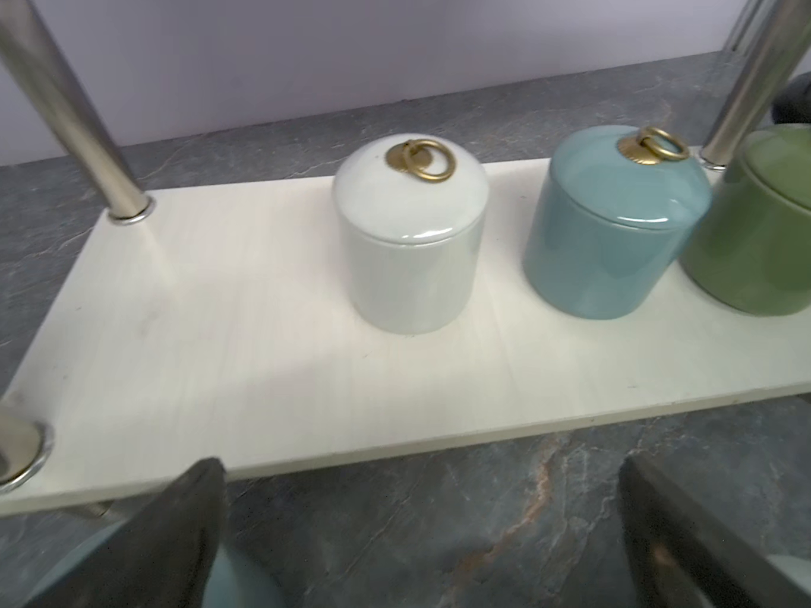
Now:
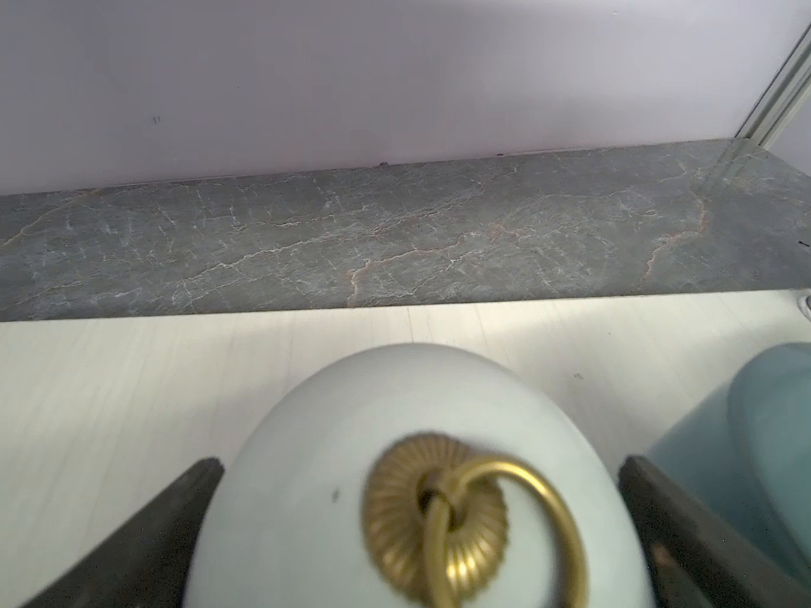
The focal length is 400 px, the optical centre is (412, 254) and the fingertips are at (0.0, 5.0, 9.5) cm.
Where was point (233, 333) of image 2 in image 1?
[318, 187]
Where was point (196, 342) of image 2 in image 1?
[300, 191]
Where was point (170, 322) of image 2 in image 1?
[283, 182]
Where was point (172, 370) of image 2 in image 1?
[289, 204]
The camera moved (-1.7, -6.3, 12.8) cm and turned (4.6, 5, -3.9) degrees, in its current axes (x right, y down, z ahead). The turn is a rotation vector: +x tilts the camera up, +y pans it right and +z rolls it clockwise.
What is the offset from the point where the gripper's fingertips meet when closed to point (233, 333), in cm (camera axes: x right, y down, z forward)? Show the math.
Same point in image 1: (318, 187)
Lens distortion: small, but non-square pixels can throw off triangulation
Depth by eye ≈ 17.7 cm
Right of the camera ≈ -7.9 cm
Down from the camera ≈ 3.3 cm
From the fingertips = (right, down, depth) - fingertips = (-7.9, 3.3, 17.7) - (0.0, 5.0, 9.5) = (-7.9, -1.7, 8.2) cm
Is that point where the fingertips would close? no
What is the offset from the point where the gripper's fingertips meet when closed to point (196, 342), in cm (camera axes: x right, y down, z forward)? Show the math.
Same point in image 1: (300, 191)
Lens distortion: small, but non-square pixels can throw off triangulation
Depth by eye ≈ 17.2 cm
Right of the camera ≈ -9.3 cm
Down from the camera ≈ 3.6 cm
From the fingertips = (right, down, depth) - fingertips = (-9.3, 3.6, 17.2) - (0.0, 5.0, 9.5) = (-9.3, -1.4, 7.7) cm
Is that point where the fingertips would close? no
